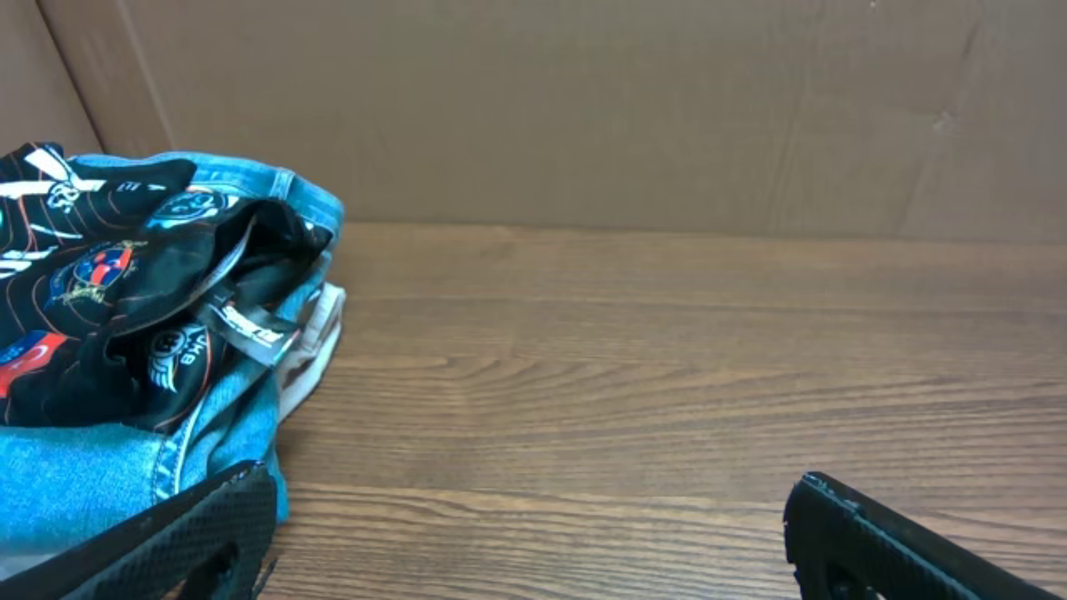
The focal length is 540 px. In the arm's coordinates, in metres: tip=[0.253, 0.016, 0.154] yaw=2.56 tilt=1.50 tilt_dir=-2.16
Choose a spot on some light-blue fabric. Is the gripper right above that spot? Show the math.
Light-blue fabric: at (84, 474)
Spot straight below the gripper: below the picture
Gap right in the picture ≈ -0.179 m
Gap up in the picture ≈ 0.087 m
Picture right, in the arm's axes = (cos(yaw), sin(yaw)) = (cos(2.56), sin(2.56)) = (-0.836, 0.549)
Picture up, in the arm's axes = (-sin(yaw), cos(yaw)) = (-0.549, -0.836)
Move = gap right × picture right + gap up × picture up = -0.179 × (-0.836, 0.549) + 0.087 × (-0.549, -0.836) = (0.102, -0.171) m
Target = tip + move = (0.253, 0.016) + (0.102, -0.171) = (0.355, -0.155) m
Length of the move = √(0.102² + (-0.171)²) = 0.199 m
Lined up (within 0.02 m)? 0.199 ≥ 0.02, so no
